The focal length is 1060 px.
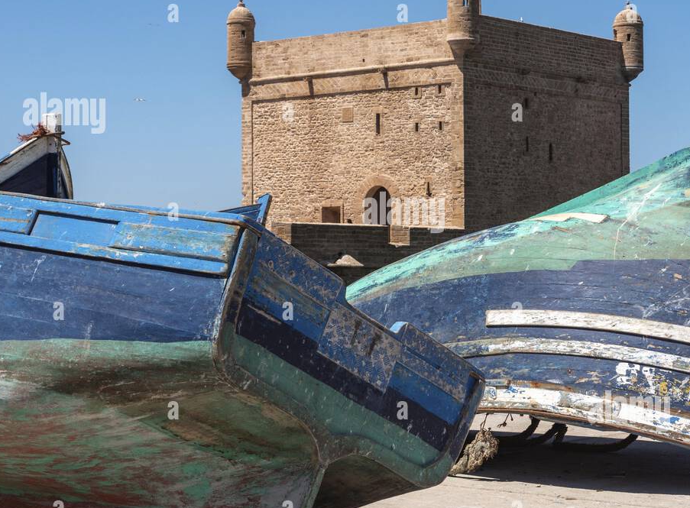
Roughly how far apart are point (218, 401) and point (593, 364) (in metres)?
3.87

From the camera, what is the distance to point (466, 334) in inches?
344

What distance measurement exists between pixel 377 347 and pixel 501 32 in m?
23.0

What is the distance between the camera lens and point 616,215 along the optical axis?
875 centimetres

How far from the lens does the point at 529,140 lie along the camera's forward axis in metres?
28.2

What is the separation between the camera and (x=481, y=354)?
854 centimetres

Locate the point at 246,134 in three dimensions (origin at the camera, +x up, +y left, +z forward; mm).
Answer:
(3425, 2807, 30447)

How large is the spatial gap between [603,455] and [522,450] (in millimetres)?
739

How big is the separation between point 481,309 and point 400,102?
19.6 metres

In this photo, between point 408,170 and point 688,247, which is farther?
point 408,170

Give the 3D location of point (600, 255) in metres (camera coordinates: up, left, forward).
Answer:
(-0.01, -2.05, 8.41)

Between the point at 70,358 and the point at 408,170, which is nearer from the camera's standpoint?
the point at 70,358

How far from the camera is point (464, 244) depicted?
9.46 metres

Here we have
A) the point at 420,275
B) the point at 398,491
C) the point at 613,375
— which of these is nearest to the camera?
the point at 398,491

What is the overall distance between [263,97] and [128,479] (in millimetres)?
25150

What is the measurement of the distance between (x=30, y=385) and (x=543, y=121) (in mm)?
24740

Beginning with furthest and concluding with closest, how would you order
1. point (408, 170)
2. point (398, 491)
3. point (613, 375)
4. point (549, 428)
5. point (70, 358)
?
point (408, 170) > point (549, 428) > point (613, 375) > point (398, 491) > point (70, 358)

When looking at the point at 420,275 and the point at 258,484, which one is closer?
the point at 258,484

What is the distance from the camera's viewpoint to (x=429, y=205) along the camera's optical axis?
27.4 m

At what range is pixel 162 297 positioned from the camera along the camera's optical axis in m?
4.90

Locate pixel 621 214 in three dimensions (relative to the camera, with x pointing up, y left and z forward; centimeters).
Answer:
(33, -231, 874)

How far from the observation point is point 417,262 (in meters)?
9.70

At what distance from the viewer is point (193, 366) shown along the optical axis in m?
4.85
